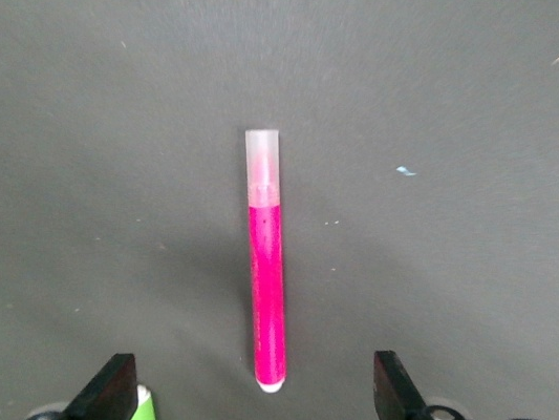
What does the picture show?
A bright pink marker with a translucent cap lies on a plain surface scattered with small specks, with two dark gripper fingers and a bit of something green at the bottom edge.
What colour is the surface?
The surface is grey.
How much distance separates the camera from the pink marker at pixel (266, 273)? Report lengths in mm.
190mm
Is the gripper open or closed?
The gripper is open.
